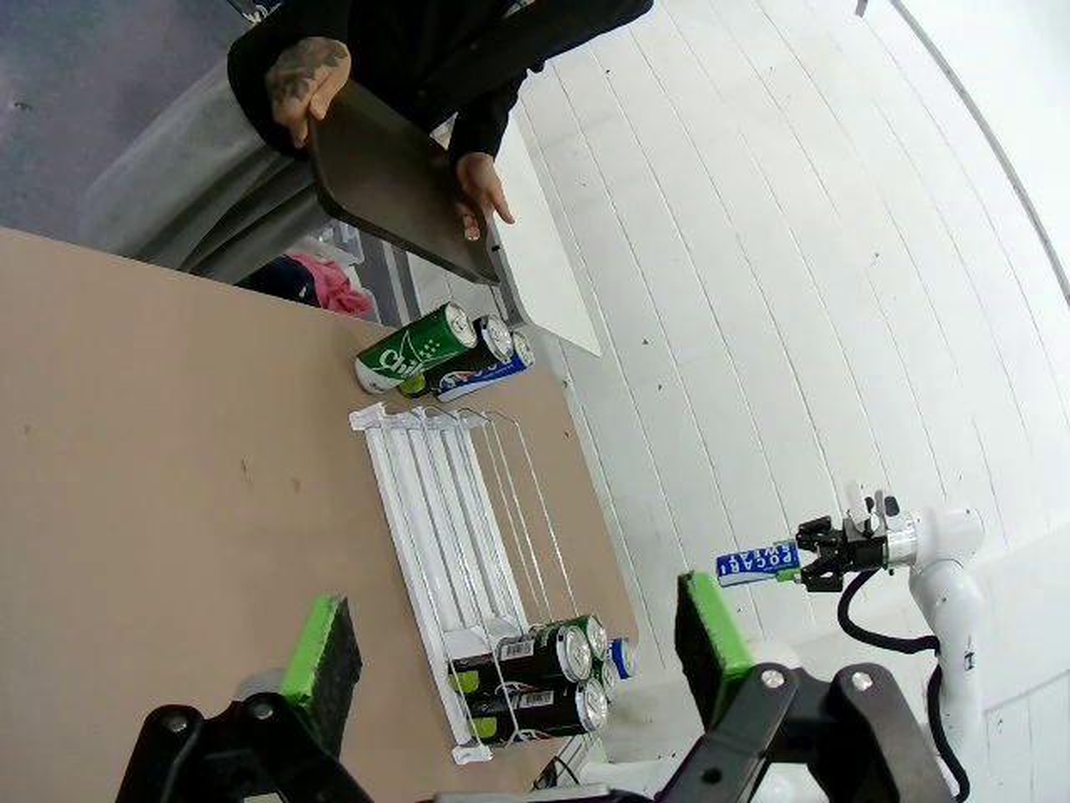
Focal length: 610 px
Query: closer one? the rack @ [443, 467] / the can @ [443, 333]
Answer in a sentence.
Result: Of the rack @ [443, 467] and the can @ [443, 333], the camera is closer to the can.
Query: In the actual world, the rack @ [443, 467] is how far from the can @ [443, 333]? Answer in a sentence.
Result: The rack @ [443, 467] and the can @ [443, 333] sit about 19.5 cm from each other.
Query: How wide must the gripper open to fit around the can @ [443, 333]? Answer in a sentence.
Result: The width of the can @ [443, 333] is 4.9 cm.
